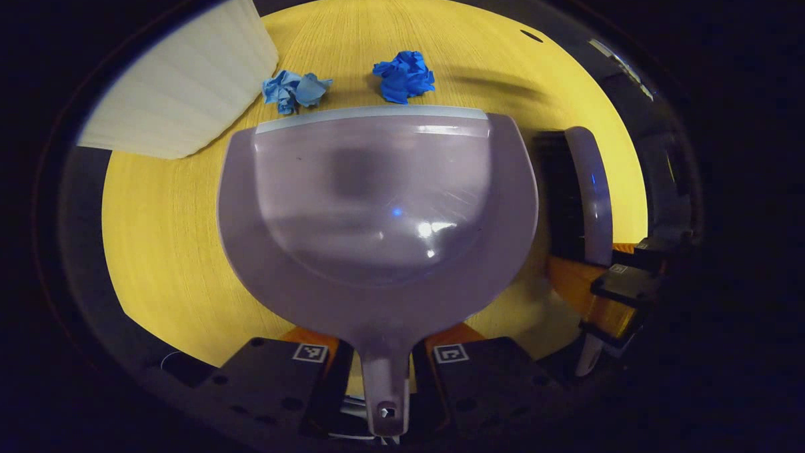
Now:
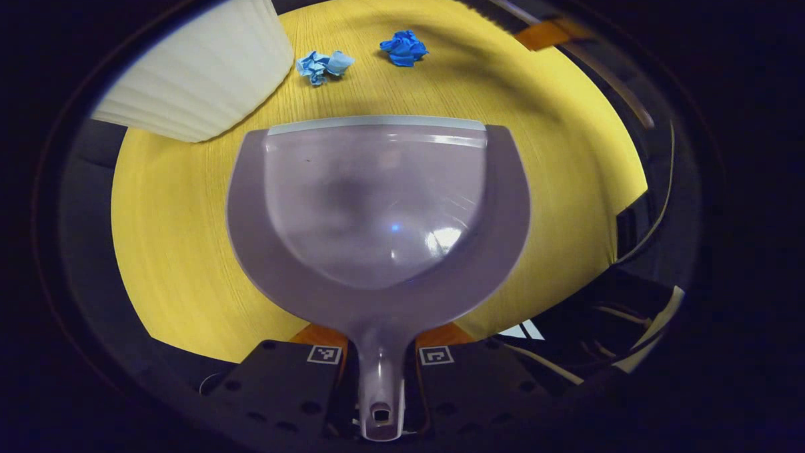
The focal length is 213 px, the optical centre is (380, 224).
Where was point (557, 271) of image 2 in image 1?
hidden
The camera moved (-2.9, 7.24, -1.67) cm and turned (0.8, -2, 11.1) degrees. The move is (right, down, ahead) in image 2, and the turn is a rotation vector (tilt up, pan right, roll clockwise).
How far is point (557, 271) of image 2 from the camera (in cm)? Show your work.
Same point in image 1: hidden, so can't triangulate
Depth ≈ 16.3 cm
